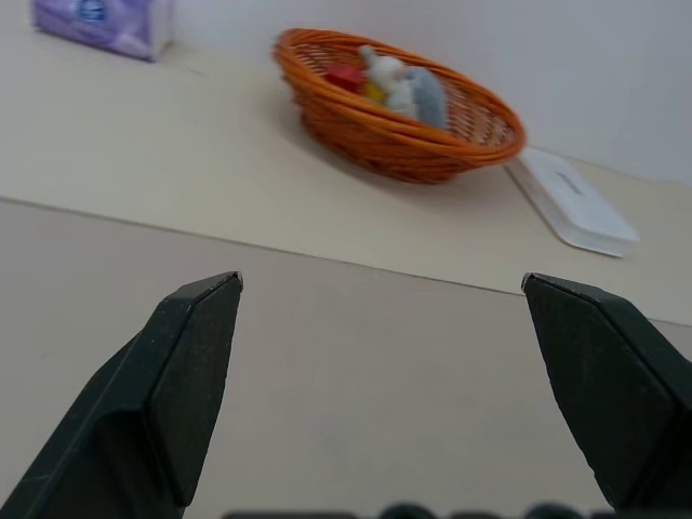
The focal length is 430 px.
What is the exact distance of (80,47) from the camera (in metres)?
0.47

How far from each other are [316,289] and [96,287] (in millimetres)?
123

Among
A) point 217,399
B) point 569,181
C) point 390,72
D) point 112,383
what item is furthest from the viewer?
point 569,181

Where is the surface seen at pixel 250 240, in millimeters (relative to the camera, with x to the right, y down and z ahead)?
(-66, -13, 294)

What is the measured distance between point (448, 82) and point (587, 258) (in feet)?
0.94

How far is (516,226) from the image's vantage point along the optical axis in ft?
1.44

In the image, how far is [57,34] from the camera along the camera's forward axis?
0.47m

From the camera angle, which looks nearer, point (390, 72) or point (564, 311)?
point (564, 311)

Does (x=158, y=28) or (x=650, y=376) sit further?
(x=158, y=28)

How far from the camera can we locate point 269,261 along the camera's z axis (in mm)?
283

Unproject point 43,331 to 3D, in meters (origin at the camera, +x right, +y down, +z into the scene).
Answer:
(-0.140, 0.033, 0.197)

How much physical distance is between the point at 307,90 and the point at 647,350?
0.36m

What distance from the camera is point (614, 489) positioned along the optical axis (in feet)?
0.23

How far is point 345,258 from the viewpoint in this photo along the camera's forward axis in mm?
309

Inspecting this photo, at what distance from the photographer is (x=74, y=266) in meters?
0.23

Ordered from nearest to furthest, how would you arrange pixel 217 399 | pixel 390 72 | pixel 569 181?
pixel 217 399 → pixel 390 72 → pixel 569 181

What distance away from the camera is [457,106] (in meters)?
0.55

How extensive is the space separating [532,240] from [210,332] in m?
0.40

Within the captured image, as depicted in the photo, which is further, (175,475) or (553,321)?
(553,321)

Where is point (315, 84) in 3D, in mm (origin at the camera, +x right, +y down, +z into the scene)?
(-27, -153, 374)

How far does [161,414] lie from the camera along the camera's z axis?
0.06m

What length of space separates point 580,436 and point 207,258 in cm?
23.1
